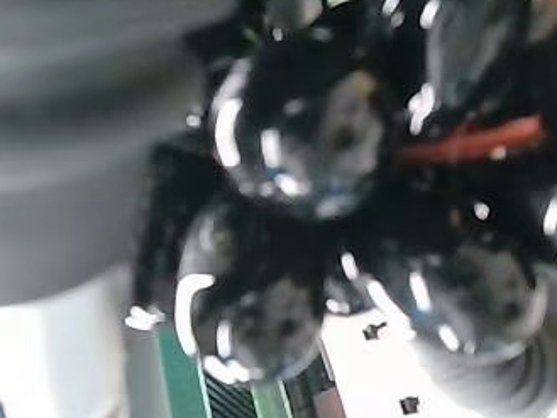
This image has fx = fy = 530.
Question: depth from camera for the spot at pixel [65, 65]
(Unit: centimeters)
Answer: 8.9 cm

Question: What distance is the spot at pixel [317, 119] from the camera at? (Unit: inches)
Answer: 3.2 in

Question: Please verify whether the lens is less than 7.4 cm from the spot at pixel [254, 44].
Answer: Nope

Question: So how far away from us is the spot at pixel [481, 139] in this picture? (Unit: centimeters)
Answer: 8.9 cm

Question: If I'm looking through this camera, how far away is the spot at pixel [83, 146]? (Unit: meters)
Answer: 0.095 m

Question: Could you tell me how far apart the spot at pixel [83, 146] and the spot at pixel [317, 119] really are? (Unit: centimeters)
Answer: 4.2 cm

